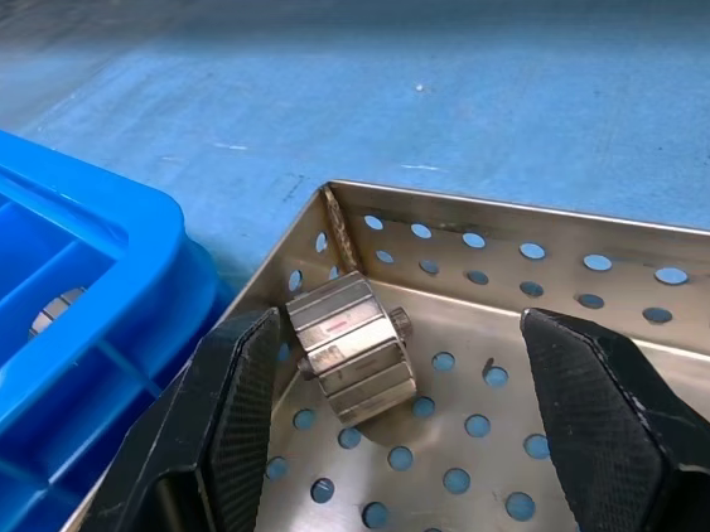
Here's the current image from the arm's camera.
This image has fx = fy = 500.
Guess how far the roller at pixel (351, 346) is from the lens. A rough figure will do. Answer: Roughly 11cm.
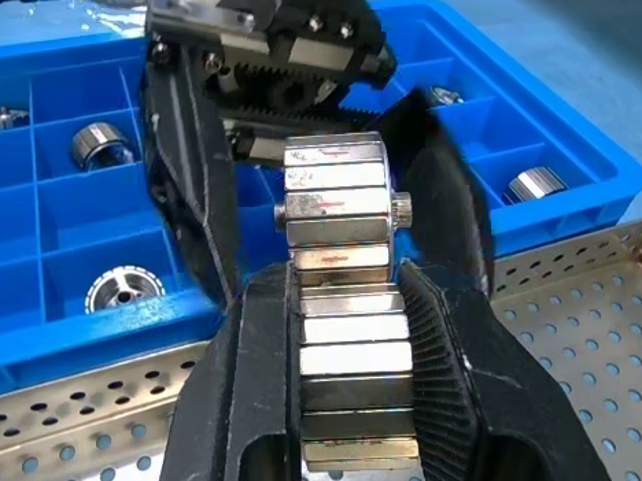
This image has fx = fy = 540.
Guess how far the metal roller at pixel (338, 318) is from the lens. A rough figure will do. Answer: Roughly 9cm.
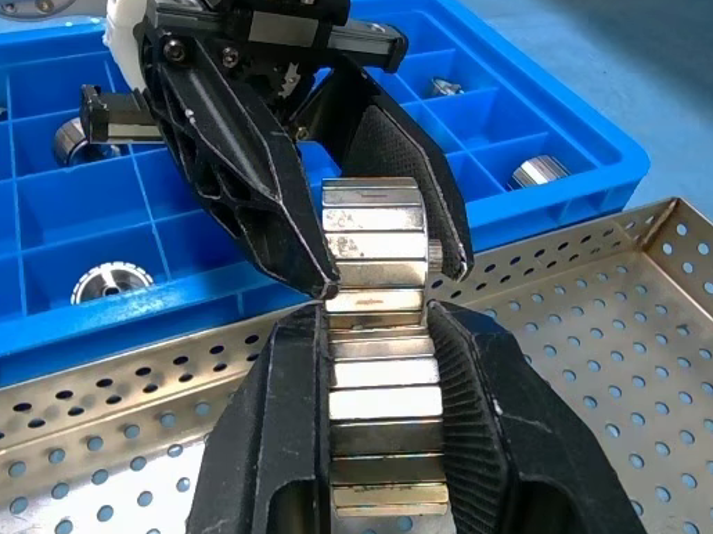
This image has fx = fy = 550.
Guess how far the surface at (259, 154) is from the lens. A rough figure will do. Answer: Roughly 11cm.
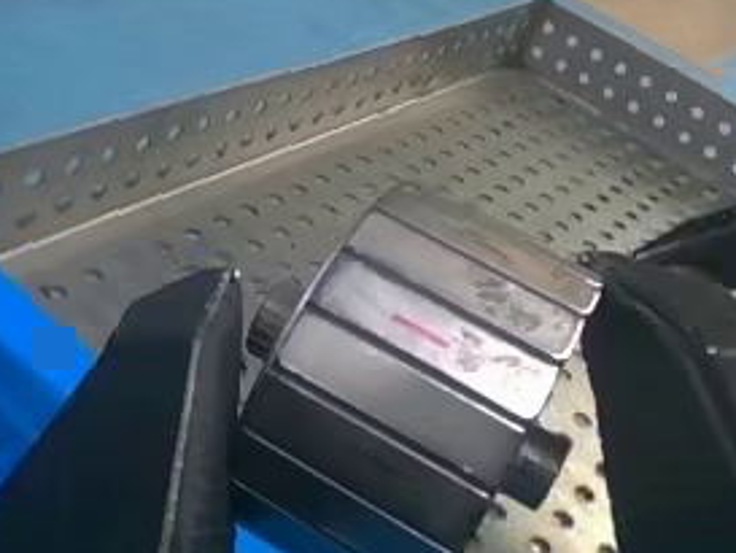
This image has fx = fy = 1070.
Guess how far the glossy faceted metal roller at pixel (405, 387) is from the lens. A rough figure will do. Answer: Roughly 9cm.
